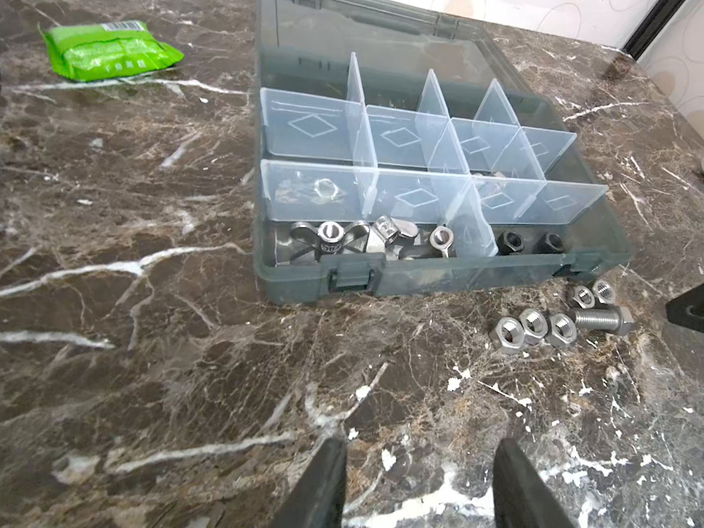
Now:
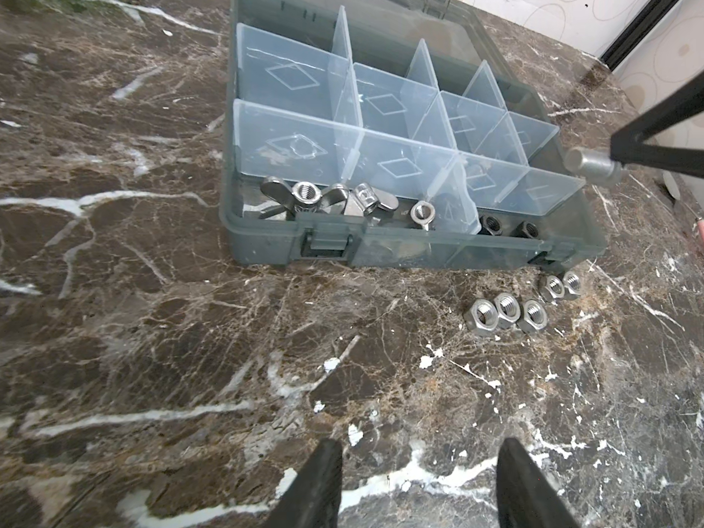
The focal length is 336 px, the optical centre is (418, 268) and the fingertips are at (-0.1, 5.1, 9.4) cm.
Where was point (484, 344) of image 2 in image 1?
[512, 362]
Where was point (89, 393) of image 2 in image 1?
[156, 432]
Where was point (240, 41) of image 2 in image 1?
[264, 102]
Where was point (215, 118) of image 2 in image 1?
[247, 172]
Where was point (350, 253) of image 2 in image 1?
[373, 286]
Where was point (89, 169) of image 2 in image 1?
[146, 233]
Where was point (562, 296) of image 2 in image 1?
[593, 306]
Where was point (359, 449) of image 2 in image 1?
[393, 474]
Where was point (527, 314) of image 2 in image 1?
[555, 328]
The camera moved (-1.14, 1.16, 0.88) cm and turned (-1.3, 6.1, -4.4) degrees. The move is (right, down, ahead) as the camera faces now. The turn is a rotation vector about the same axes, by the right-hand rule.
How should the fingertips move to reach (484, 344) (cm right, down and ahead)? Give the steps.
Same point in image 1: (512, 362)
Lens distortion: small
Without the rotation = (512, 362) rotated by (1.3, -6.1, 4.4) degrees = (467, 357)
Disparity in x = 467 - 484 = -17 px
Pixels from centre = 467 - 418 = 49 px
Depth = (focal length * move right - pixels from centre * move ahead) / disparity = (336 * (-1.14) - 49 * 0.88) / (-17) = (-383.04 - 43.12) / (-17) = -426.16 / (-17) = 25.1 cm
Right of the camera ≈ 4.9 cm
Down from the camera ≈ 5.3 cm
From the fingertips = (right, down, depth) - fingertips = (4.9, 5.3, 25.1) - (-0.1, 5.1, 9.4) = (5.0, 0.2, 15.7) cm
Between the fingers? no
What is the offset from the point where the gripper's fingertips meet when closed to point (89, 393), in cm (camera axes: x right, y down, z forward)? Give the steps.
Same point in image 1: (156, 432)
Lens distortion: small, but non-square pixels can throw off triangulation
Estimated depth ≈ 15.0 cm
Right of the camera ≈ -14.8 cm
Down from the camera ≈ 5.3 cm
From the fingertips = (right, down, depth) - fingertips = (-14.8, 5.3, 15.0) - (-0.1, 5.1, 9.4) = (-14.7, 0.2, 5.6) cm
Between the fingers? no
